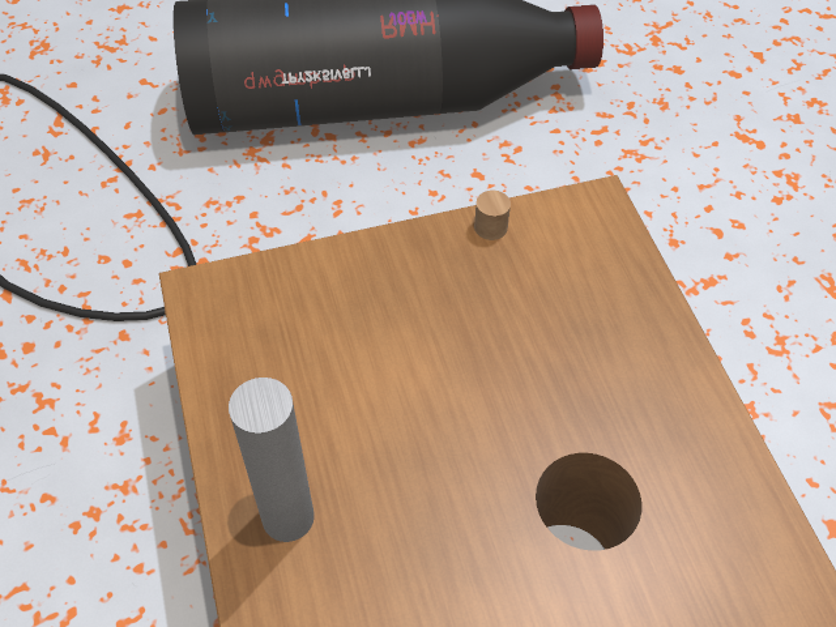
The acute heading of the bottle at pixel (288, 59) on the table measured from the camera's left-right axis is 7 degrees.
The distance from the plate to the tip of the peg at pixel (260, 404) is 3 inches.
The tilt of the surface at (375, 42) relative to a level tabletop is 41 degrees.
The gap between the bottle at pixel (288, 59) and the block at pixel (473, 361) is 4 inches.
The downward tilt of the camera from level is 54 degrees.
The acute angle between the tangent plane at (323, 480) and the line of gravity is 90 degrees.
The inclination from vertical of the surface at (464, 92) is 2 degrees.
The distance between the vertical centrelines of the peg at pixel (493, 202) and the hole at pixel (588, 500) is 5 inches.
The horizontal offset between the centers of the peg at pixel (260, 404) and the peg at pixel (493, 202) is 5 inches.
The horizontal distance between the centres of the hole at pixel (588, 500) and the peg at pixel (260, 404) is 4 inches.
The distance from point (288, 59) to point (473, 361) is 7 inches.
